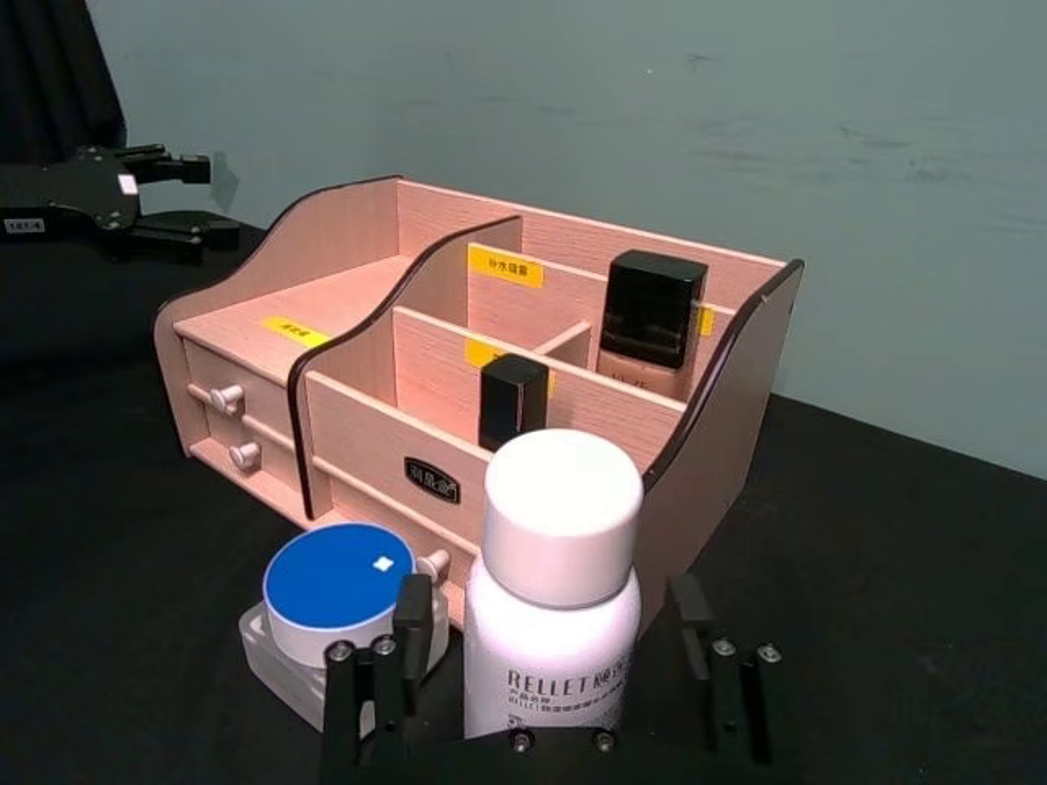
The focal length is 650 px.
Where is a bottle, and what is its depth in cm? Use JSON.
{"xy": [552, 597], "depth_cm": 12.8}
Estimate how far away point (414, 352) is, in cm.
32.5
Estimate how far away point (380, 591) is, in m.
0.225
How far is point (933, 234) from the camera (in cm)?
39.9
